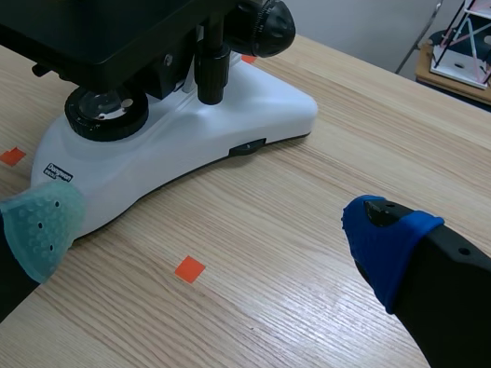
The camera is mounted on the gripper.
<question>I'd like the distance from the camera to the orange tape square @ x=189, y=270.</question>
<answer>30.8 centimeters.</answer>
